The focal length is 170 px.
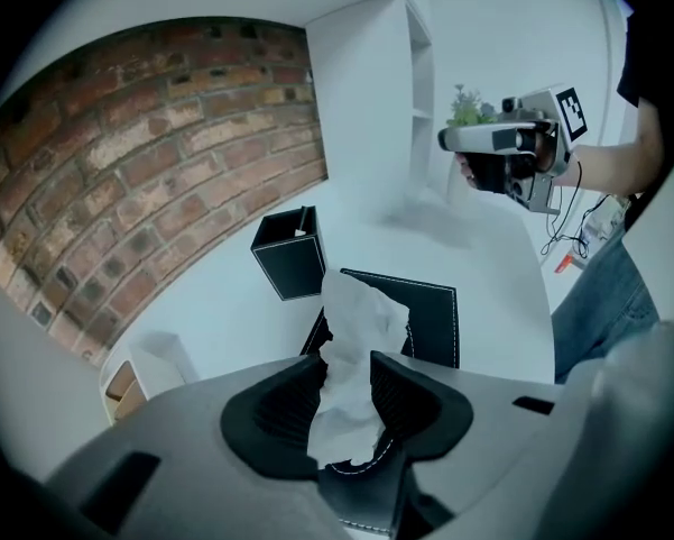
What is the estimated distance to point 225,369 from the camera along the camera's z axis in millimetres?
196

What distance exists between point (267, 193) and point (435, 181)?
52.0 cm

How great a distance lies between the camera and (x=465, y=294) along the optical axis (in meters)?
0.245

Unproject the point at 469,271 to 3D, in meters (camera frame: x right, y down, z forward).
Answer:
(0.252, 0.002, 0.275)

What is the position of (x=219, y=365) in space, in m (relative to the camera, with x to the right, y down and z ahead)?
(-0.171, 0.139, 0.199)

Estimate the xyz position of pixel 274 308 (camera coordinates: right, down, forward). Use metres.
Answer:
(-0.099, 0.061, 0.256)

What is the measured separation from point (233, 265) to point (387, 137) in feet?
1.327

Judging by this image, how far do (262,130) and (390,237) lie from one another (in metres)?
0.386

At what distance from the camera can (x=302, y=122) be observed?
37.6 centimetres

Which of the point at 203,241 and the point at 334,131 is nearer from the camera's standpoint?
the point at 203,241

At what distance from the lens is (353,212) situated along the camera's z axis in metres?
0.433

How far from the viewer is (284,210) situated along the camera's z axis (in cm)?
38.5

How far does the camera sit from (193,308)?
25.1 cm

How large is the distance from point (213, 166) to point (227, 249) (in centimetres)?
17.3

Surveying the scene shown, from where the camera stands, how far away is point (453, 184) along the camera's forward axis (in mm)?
408

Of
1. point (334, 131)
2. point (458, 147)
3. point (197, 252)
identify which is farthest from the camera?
point (334, 131)

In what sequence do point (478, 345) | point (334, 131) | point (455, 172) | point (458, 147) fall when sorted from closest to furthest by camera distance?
1. point (458, 147)
2. point (478, 345)
3. point (334, 131)
4. point (455, 172)

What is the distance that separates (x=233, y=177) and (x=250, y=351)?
34.6cm

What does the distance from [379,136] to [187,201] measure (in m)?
0.410

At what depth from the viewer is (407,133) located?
26.6cm

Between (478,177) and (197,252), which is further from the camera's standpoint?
(197,252)

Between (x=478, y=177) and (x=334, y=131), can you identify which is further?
(x=334, y=131)

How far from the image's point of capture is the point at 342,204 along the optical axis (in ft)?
1.526
